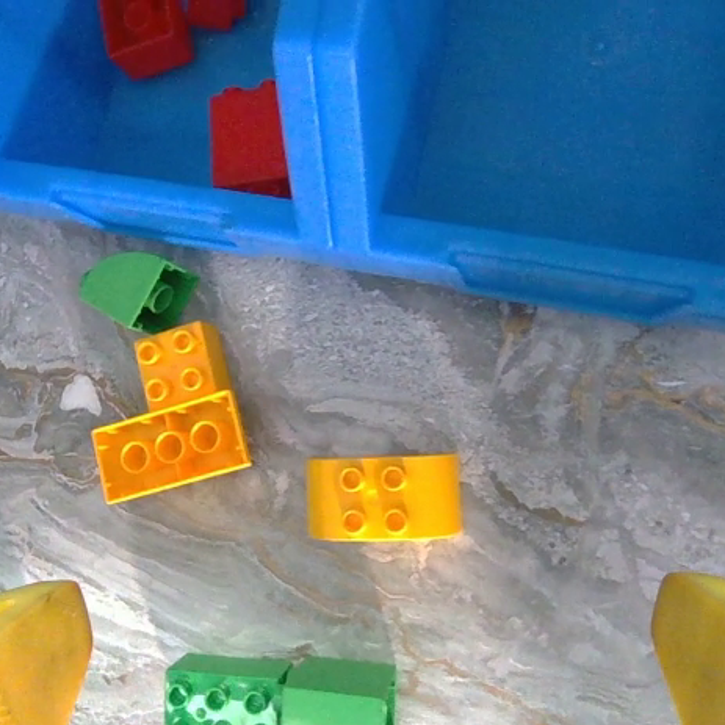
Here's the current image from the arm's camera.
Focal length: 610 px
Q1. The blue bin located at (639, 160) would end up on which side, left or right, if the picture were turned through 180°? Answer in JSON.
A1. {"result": "left"}

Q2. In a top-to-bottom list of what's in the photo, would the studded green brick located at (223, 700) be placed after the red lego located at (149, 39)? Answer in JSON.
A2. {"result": "yes"}

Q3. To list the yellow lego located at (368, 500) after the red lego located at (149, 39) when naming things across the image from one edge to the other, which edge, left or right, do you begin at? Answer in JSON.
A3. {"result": "left"}

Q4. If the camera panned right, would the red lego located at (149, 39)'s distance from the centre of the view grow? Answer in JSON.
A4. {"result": "yes"}

